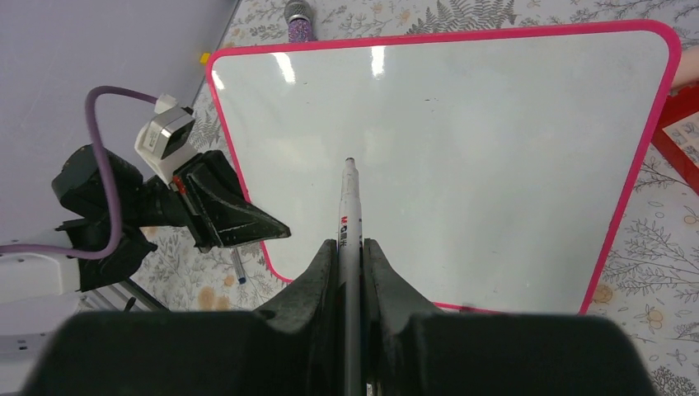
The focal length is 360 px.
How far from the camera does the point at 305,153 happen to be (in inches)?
13.09

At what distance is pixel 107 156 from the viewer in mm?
368

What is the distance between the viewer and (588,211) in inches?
10.58

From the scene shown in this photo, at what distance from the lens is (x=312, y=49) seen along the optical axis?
277 millimetres

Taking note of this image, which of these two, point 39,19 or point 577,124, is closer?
point 577,124

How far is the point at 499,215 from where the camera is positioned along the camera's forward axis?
30.3 centimetres

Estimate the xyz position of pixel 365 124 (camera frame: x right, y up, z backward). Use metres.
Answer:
(0.011, 0.064, -0.295)

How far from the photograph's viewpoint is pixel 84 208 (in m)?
0.365

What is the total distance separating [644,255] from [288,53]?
0.382 m

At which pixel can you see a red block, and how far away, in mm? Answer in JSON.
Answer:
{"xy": [680, 124], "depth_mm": 356}

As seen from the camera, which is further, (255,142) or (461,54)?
(255,142)

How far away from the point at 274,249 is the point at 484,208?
0.242 meters

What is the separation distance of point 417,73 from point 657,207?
288 millimetres

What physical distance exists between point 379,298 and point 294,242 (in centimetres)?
33.0

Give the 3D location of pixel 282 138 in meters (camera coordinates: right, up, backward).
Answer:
(-0.065, 0.059, -0.331)

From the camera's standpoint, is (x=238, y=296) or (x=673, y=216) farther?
(x=238, y=296)

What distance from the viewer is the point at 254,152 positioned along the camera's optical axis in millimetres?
352

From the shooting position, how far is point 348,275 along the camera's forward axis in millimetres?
117

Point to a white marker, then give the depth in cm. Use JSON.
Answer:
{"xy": [349, 199], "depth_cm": 15.8}

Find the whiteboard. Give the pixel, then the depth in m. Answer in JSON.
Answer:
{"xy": [494, 165], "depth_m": 0.278}
